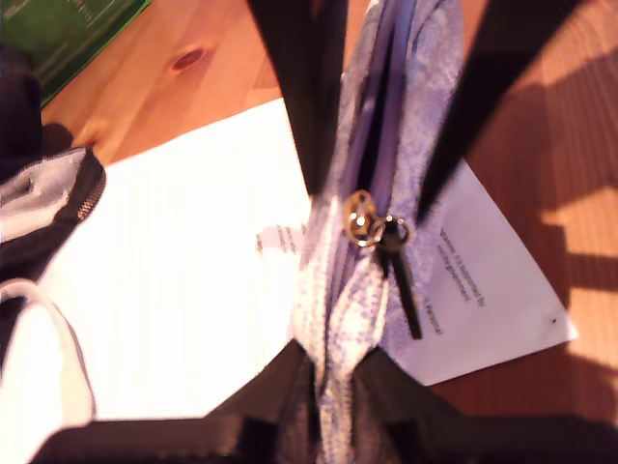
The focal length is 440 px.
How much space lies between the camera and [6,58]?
0.977 feet

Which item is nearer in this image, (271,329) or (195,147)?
(271,329)

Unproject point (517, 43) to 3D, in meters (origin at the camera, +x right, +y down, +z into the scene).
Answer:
(0.044, -0.042, 0.095)

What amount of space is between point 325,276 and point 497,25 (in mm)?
68

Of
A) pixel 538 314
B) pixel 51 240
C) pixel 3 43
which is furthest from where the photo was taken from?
pixel 3 43

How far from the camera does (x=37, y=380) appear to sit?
224 mm

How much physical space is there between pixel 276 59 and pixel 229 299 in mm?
135

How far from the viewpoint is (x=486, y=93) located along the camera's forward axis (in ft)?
0.34

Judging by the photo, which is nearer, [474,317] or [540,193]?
[474,317]

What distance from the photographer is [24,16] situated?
344mm

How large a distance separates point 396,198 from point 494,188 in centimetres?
12.1

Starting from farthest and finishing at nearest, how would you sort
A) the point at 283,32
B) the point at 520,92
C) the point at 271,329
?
the point at 520,92 → the point at 271,329 → the point at 283,32

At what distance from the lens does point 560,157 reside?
21.5 centimetres

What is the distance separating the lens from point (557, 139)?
22.1 cm

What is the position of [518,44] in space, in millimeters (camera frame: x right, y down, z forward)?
(44, -42, 96)

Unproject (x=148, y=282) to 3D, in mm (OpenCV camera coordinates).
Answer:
(-92, 25, 240)

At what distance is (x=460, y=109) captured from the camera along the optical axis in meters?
0.11

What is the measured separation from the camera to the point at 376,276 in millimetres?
106

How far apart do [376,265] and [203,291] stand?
142 mm

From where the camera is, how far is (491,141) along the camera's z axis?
0.757 ft

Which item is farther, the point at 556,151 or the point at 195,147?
the point at 195,147

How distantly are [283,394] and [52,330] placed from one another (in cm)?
20.6

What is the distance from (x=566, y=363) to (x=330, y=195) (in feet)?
0.38
